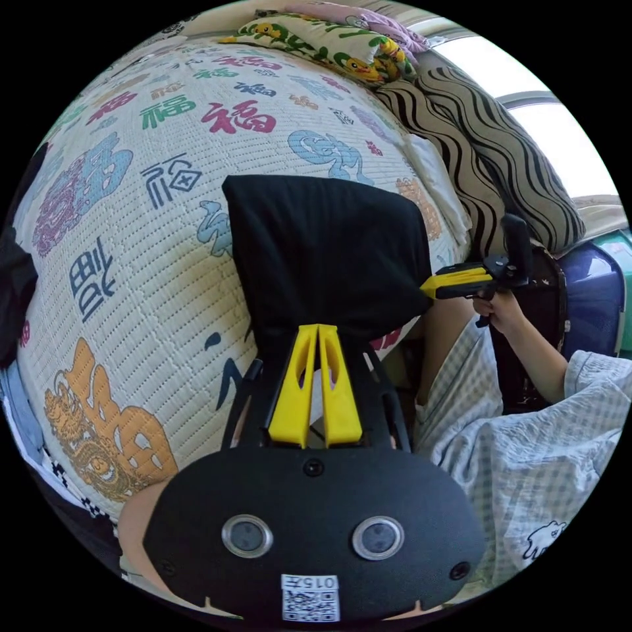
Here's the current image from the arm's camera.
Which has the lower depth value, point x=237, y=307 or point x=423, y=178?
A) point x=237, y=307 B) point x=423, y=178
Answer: A)
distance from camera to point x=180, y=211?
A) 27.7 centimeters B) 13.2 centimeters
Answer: B)
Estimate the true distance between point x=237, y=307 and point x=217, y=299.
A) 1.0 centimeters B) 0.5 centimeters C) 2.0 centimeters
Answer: C)
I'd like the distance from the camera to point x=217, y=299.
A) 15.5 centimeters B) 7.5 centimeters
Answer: A)
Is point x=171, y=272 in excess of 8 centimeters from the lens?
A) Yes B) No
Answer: A)
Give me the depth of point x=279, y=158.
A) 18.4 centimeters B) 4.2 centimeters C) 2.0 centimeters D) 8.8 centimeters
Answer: A)
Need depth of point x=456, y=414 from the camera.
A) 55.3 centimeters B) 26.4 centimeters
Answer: B)
